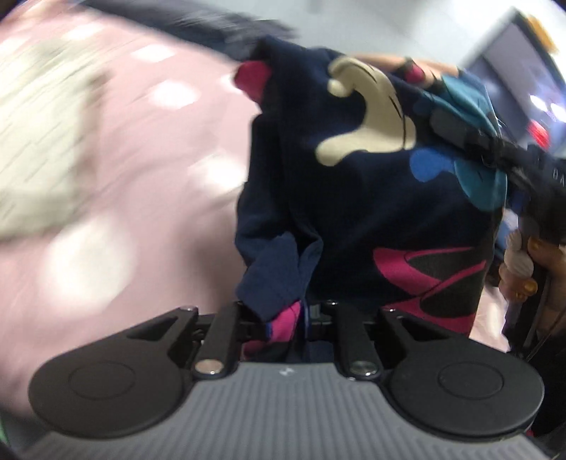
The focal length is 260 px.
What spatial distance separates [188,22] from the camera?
26.58 inches

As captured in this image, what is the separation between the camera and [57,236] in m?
0.141

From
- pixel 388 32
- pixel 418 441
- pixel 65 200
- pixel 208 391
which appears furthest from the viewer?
pixel 388 32

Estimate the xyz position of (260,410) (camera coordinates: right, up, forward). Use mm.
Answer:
(-5, -40, 50)

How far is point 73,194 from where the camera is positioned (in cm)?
15.6

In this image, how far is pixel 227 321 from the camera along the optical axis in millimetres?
88

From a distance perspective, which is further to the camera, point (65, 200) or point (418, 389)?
point (65, 200)

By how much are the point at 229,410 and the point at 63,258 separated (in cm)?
16.9

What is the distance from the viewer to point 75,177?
0.530 ft

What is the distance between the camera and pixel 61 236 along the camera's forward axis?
5.64 inches

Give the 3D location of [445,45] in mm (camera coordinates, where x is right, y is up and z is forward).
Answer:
(881, 1022, 919)

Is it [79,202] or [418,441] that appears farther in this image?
[79,202]

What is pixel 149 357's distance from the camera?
0.063 metres

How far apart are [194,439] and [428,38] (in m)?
1.626

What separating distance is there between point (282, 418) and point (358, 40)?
1.565m

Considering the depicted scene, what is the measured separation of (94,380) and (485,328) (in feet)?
1.813

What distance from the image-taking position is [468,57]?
35.42 inches

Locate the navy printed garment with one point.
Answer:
(361, 198)

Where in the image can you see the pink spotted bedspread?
(124, 177)
